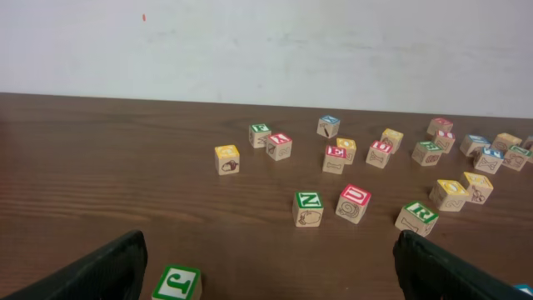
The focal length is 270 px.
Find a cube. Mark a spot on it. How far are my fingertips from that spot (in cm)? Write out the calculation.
Where the fingertips would meet: pixel (265, 246), depth ~ 9.5 cm
Cube: pixel (354, 198), depth ~ 32.0 cm
Forward = object depth - fingertip depth = 32.0 - 9.5 = 22.5 cm
Right of the fingertips ~ 10.2 cm
Down from the fingertips ~ 2.3 cm
Total distance = sqrt(forward**2 + right**2 + down**2) = sqrt(22.5**2 + 10.2**2 + 2.3**2) = 24.8 cm
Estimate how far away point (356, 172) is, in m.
0.417
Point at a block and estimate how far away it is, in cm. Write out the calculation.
Pixel: (180, 282)
Opposite edges: (159, 282), (201, 282)
Size in the image = 201 - 159 = 42 px
Real size ~ 3.3 cm
Depth = focal length * real size / size in the image = 270 * 3.3 / 42 = 21.2 cm
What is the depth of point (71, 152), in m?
0.410
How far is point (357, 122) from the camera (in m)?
0.572
